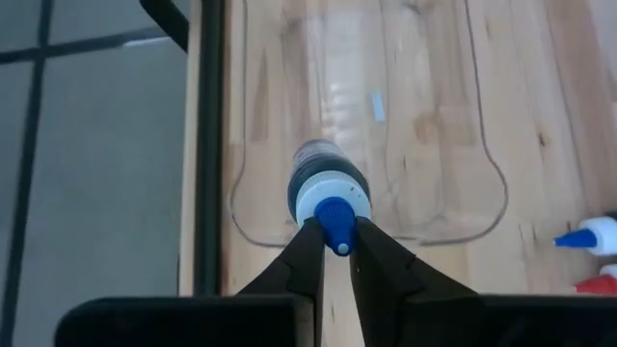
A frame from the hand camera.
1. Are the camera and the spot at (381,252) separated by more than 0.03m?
yes
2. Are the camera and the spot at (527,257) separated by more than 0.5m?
no
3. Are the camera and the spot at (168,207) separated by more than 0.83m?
yes
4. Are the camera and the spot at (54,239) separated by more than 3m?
no
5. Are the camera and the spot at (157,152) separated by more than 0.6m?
yes
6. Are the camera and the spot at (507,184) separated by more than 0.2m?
yes
